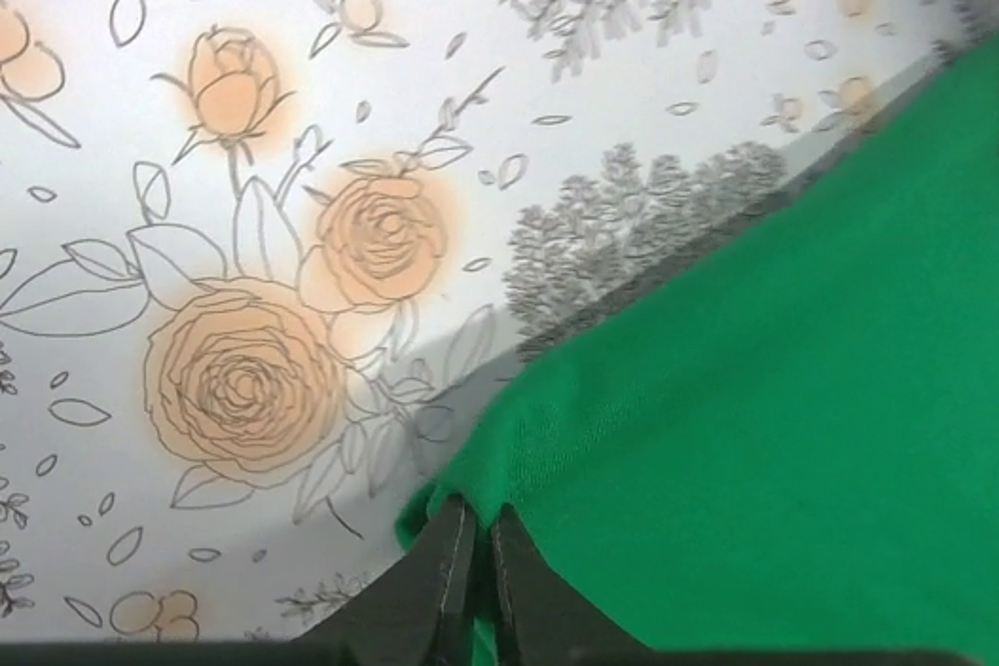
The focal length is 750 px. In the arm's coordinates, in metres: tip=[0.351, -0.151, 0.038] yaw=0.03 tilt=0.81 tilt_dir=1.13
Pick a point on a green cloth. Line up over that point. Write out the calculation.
Green cloth: at (831, 443)
Going straight down, the gripper lands at: (433, 487)
Gap right in the image ≈ 0.109 m
Gap up in the image ≈ 0.005 m
Image right, in the arm's axes = (cos(yaw), sin(yaw)) = (cos(0.03), sin(0.03)) = (1.000, 0.030)
Image up, in the arm's axes = (-sin(yaw), cos(yaw)) = (-0.030, 1.000)
Move = gap right * image right + gap up * image up = 0.109 * (1.000, 0.030) + 0.005 * (-0.030, 1.000) = (0.109, 0.008) m
Target = tip + move = (0.351, -0.151) + (0.109, 0.008) = (0.460, -0.143) m
Length of the move = sqrt(0.109^2 + 0.008^2) = 0.109 m
Lined up before moving (within 0.02 m)? 0.109 >= 0.02, so no
